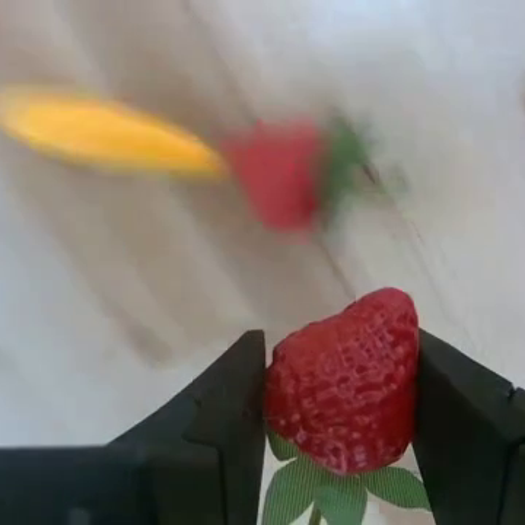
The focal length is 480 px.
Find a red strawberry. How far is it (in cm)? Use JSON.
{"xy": [339, 401], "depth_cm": 8.4}
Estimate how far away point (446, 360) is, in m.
0.085
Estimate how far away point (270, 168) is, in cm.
13.5
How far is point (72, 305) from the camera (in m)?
0.168
